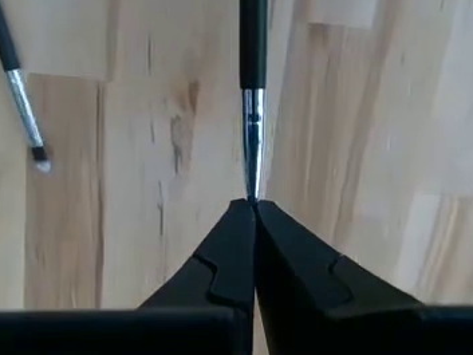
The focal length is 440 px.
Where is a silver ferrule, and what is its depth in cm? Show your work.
Position in the image: (14, 75)
Edge pixels: (12, 70), (36, 146)
Apparent size = √((36 − 12)² + (146 − 70)²) = 80 px
Actual size ≈ 4.1 cm
Depth = focal length × actual size / apparent size = 440 × 4.1 / 80 = 22.5 cm
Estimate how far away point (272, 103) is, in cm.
23.6
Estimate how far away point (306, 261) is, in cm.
7.3
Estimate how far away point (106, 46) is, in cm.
22.3
